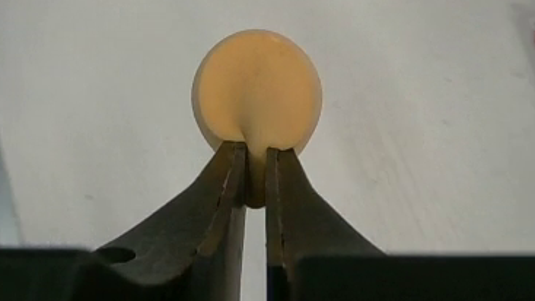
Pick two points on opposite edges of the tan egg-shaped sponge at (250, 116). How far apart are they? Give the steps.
Actual span: about 3.1 cm
Edge pixels: (209, 144), (316, 72)
Span in pixels = sqrt((316 - 209)^2 + (144 - 72)^2) = 129 px
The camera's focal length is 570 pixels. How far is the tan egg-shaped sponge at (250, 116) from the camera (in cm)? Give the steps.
Distance from the camera = focal length * actual span / span in pixels = 570 * 3.1 / 129 = 13.7 cm
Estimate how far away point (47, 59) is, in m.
0.331
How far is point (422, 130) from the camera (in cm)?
30.7
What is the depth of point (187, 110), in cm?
31.9
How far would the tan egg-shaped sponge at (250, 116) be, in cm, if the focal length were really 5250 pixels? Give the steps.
Distance from the camera = focal length * actual span / span in pixels = 5250 * 3.1 / 129 = 126.2 cm
